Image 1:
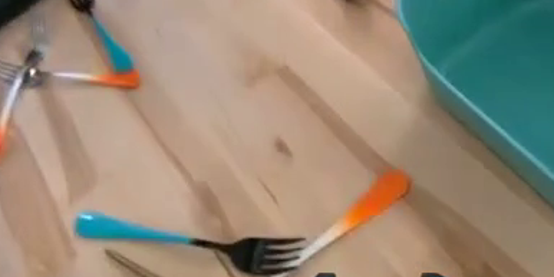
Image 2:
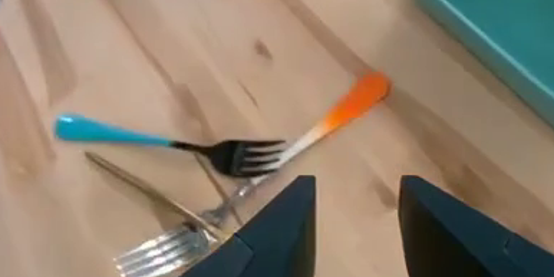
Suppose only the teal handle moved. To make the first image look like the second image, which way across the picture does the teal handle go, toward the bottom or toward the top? toward the top
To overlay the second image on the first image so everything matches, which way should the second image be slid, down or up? down
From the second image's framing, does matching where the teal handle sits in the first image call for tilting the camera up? yes
